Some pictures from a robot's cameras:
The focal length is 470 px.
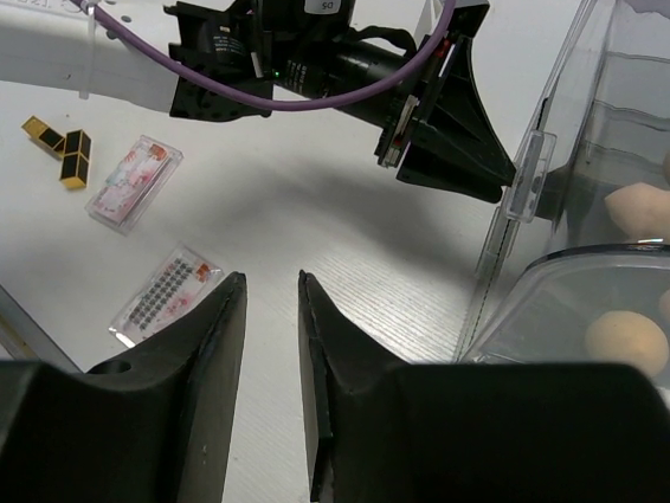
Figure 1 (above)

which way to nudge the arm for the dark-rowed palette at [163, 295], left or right left
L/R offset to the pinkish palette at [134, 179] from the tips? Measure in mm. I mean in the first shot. 182 left
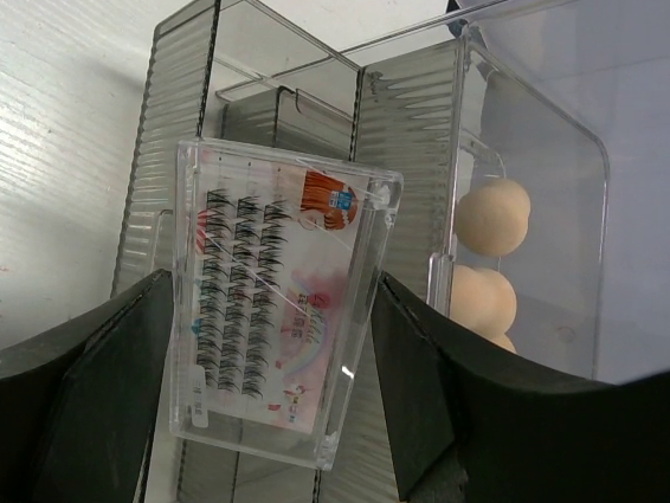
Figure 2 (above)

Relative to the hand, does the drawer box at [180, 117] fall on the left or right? left
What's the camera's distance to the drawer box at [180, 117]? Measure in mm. 175
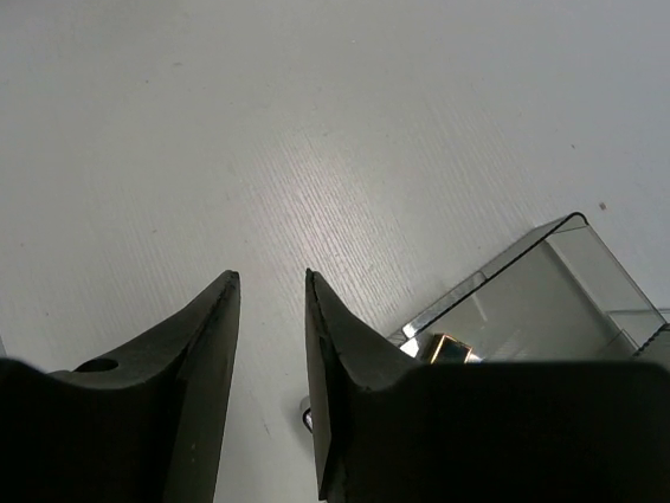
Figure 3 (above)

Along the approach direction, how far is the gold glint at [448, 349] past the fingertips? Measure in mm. 68
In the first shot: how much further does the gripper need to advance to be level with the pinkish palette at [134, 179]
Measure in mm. 311
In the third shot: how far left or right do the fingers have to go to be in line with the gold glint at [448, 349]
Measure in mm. 122 right
